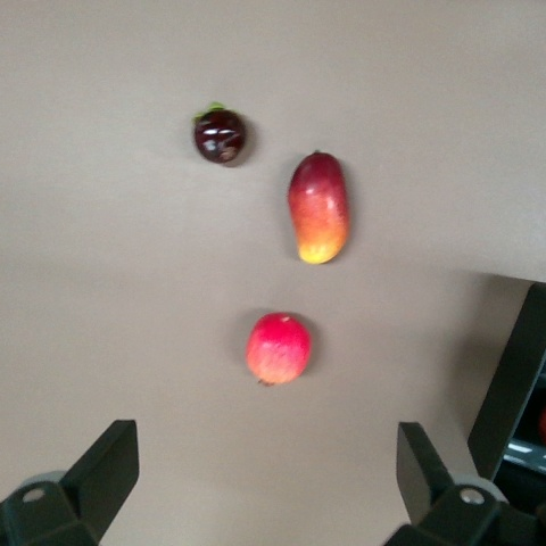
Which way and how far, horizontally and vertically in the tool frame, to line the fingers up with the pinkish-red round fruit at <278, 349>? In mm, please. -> Left by 9 millimetres, down by 44 millimetres
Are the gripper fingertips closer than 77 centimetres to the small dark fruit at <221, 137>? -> Yes
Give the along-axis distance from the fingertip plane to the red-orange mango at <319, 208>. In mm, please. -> ~321 millimetres
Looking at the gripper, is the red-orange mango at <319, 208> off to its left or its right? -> Right
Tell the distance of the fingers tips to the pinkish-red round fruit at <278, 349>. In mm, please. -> ~319 millimetres
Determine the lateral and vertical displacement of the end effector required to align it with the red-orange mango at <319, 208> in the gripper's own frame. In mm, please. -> Right by 36 millimetres, up by 109 millimetres
